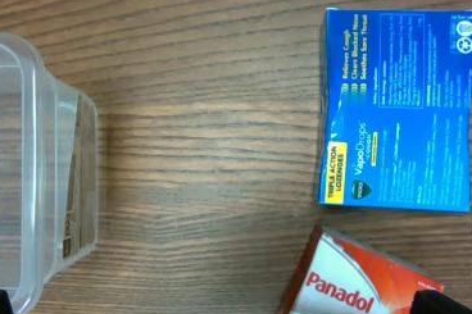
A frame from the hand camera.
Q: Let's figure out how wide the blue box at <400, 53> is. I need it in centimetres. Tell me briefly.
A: Around 7.7 cm across.
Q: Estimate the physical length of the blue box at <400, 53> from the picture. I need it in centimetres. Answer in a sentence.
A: I make the blue box at <400, 53> about 11.1 cm.
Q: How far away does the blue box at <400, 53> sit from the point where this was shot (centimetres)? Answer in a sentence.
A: I'd say 23.0 cm.
